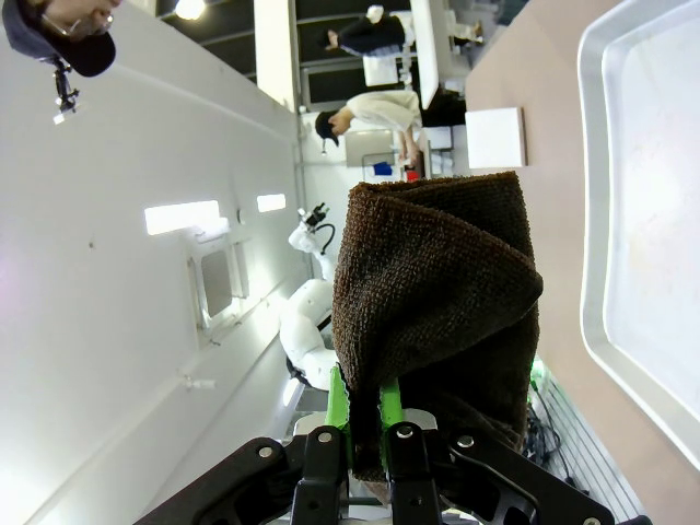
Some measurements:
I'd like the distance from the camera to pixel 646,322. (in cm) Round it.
31
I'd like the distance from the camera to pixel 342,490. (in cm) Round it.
9
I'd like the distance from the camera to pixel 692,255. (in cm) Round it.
24
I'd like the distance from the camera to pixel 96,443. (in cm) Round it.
172
